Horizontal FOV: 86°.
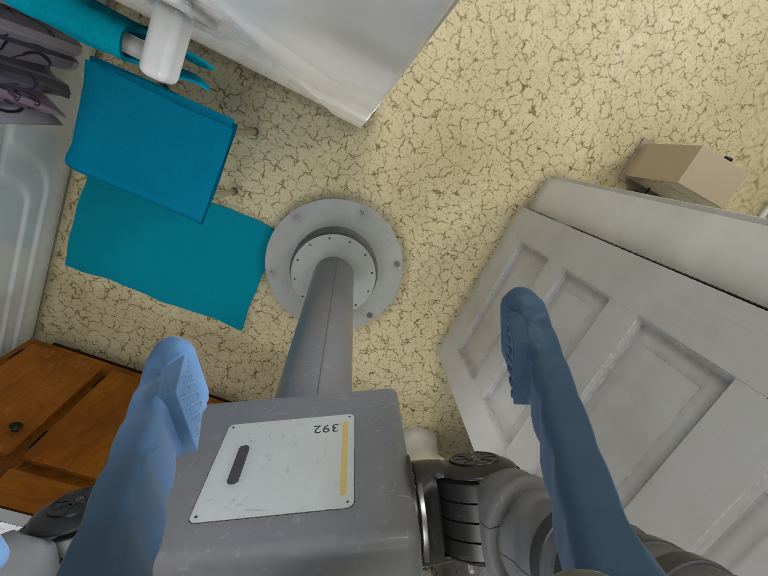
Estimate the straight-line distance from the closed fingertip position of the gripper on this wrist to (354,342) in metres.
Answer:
1.628

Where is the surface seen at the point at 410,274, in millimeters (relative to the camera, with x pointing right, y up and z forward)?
(109, 56, 1693)

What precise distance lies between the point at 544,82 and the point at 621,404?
45.92 inches

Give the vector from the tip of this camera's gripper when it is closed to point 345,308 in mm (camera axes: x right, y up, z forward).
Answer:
(-91, -32, 938)

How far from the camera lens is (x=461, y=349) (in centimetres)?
161.6

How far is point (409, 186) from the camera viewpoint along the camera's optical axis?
1569mm

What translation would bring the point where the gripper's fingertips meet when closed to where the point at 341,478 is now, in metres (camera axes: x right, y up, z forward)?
(-0.037, -0.201, 0.310)

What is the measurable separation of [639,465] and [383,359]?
3.836 ft

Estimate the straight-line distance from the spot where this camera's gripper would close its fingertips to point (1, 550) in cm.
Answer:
19.4

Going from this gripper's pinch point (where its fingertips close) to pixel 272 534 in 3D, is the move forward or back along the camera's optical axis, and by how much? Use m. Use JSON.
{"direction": "forward", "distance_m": 0.249}

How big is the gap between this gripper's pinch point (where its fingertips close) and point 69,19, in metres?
0.435

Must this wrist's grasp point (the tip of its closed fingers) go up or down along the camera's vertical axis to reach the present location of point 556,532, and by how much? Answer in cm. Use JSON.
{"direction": "down", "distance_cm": 2.9}

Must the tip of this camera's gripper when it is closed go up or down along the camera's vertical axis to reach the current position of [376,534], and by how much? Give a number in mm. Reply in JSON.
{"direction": "down", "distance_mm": 226}

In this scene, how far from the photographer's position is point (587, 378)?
0.935 metres

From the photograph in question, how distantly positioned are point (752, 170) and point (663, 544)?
6.408 feet

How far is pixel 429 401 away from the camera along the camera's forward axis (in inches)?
75.47

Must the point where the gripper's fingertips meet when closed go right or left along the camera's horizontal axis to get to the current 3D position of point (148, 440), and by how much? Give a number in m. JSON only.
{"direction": "left", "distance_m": 0.053}

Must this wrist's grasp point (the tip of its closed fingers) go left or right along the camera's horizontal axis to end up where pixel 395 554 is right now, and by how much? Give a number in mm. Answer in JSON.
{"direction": "right", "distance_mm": 25}

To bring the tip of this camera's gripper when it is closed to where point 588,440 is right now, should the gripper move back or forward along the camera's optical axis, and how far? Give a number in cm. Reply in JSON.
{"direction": "back", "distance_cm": 8.0}

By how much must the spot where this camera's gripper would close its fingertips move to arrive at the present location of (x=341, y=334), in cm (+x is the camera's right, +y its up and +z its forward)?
(-8.5, -8.4, 78.1)
